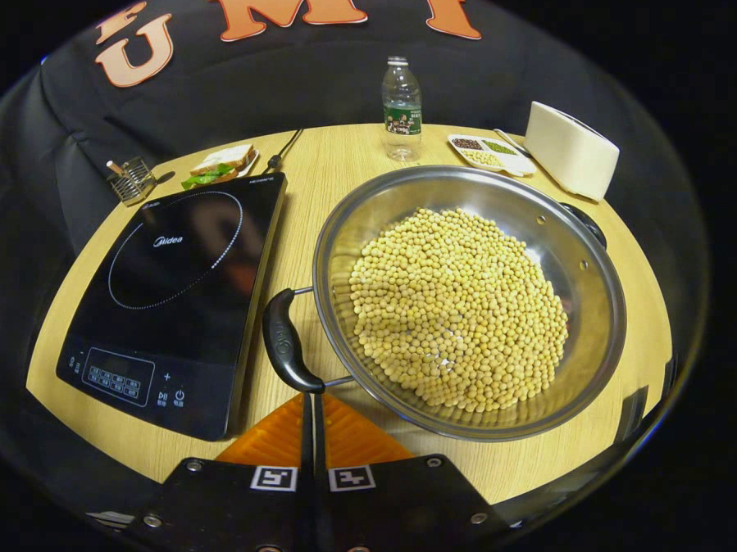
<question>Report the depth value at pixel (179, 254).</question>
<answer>0.219 m</answer>
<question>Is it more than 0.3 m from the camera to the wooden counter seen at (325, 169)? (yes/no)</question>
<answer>yes</answer>
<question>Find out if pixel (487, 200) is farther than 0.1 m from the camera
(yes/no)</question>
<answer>yes</answer>
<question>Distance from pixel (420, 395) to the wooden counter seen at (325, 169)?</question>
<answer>0.397 m</answer>
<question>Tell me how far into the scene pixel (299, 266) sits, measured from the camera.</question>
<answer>0.271 m</answer>
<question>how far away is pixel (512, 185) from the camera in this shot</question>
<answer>0.249 m</answer>
